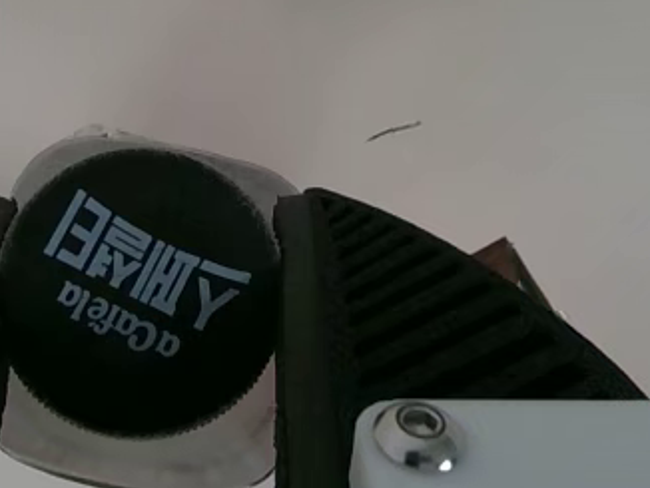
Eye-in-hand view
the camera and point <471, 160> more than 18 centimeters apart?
yes
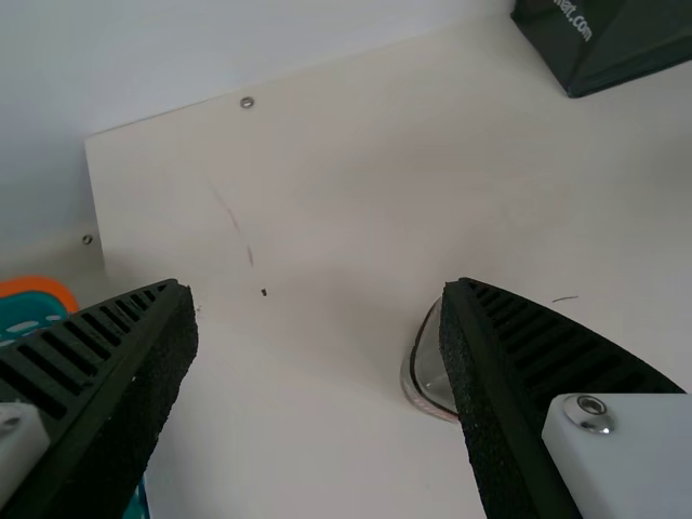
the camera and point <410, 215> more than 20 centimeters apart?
yes
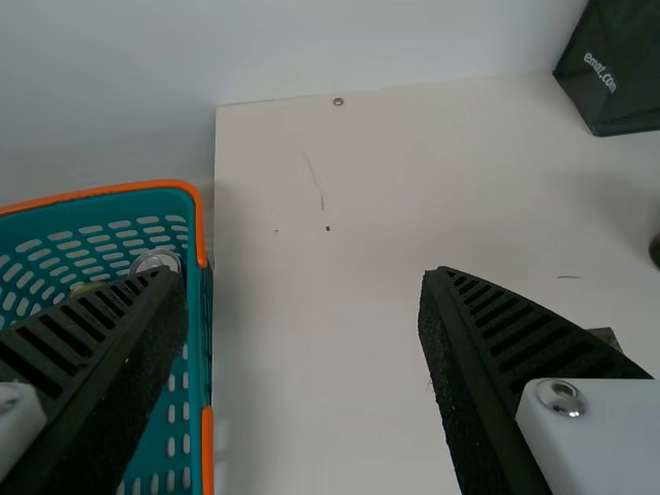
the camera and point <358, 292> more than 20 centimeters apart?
yes
